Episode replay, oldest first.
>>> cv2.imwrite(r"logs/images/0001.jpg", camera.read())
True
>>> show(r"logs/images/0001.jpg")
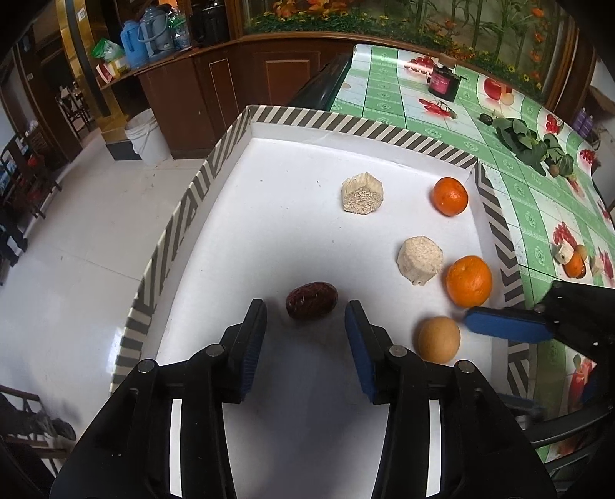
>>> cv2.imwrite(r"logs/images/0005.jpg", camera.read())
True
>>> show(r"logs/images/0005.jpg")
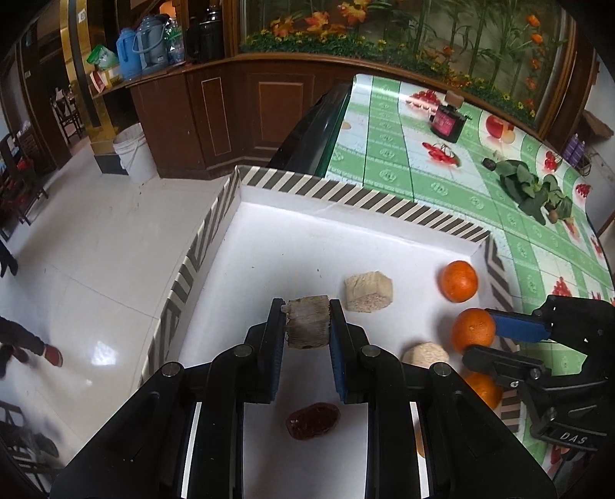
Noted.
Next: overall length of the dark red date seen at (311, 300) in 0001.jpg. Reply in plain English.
Roughly 2.9 cm.
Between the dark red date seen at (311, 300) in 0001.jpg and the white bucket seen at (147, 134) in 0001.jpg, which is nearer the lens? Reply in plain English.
The dark red date is nearer the lens.
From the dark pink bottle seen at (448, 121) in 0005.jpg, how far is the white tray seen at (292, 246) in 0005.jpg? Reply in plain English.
Somewhere around 36.3 cm.
